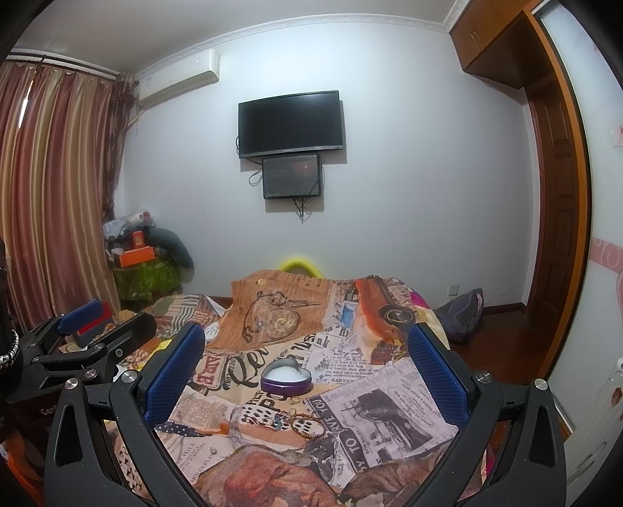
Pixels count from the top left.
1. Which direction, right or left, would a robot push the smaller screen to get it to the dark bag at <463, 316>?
right
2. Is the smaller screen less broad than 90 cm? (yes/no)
yes
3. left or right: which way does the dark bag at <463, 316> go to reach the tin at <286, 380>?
left
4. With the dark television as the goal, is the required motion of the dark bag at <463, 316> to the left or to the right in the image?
left
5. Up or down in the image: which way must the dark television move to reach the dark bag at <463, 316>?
down
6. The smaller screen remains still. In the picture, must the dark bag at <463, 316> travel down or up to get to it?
up
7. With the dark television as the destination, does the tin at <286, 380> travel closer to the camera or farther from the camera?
farther
